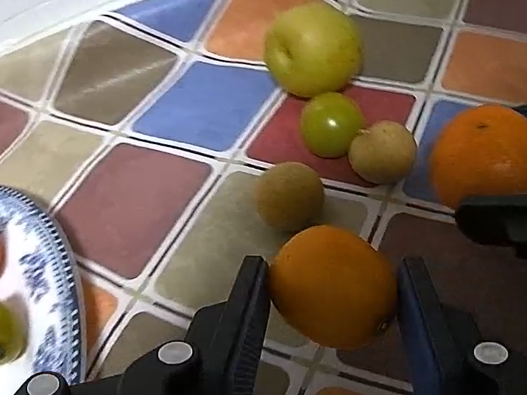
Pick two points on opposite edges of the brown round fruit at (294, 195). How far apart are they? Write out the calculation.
Actual size ~ 2.7 cm
Opposite edges: (258, 211), (322, 183)
Apparent size = sqrt((322 - 258)**2 + (211 - 183)**2) = 70 px
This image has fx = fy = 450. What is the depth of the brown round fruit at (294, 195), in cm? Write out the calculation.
Distance = focal length * actual size / apparent size = 450 * 2.7 / 70 = 17.4 cm
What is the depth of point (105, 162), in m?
0.22
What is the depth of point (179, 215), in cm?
18.9
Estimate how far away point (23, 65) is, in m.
0.24
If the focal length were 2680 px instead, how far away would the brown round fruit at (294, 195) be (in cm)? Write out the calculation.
Distance = focal length * actual size / apparent size = 2680 * 2.7 / 70 = 103.4 cm
